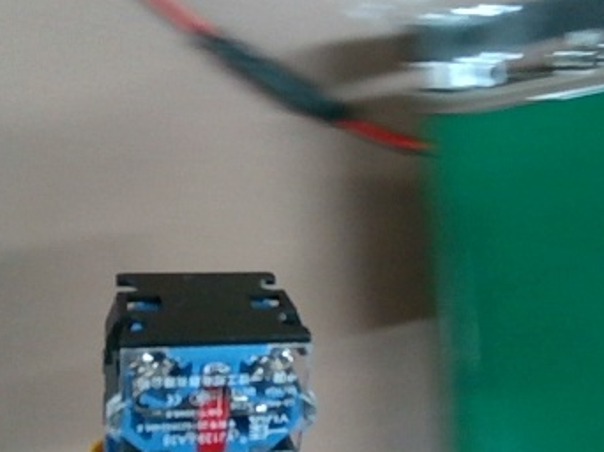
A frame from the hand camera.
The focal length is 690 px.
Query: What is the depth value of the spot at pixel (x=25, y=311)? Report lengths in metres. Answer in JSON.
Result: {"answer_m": 0.250}
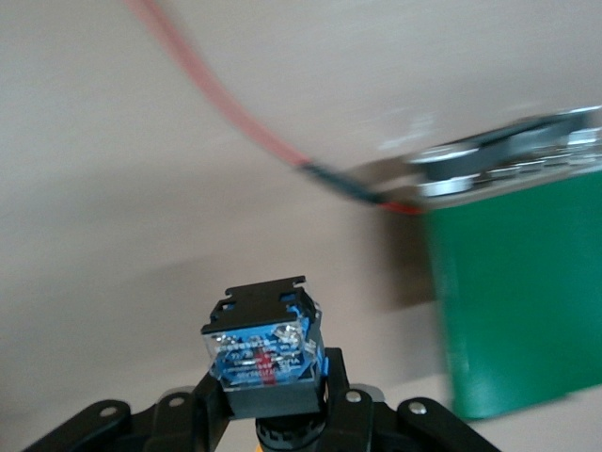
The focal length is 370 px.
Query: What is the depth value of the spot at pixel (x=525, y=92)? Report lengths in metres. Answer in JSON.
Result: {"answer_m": 0.242}
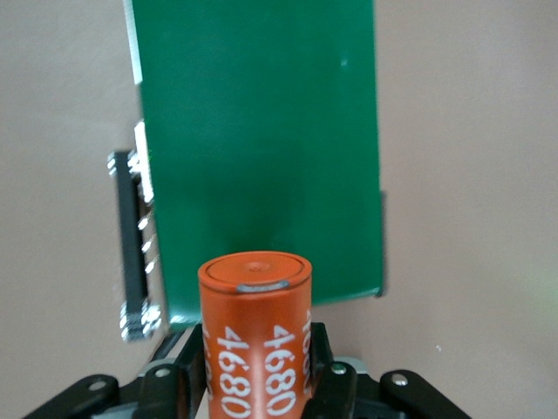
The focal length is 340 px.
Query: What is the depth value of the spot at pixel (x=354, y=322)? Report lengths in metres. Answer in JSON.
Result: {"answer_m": 0.323}
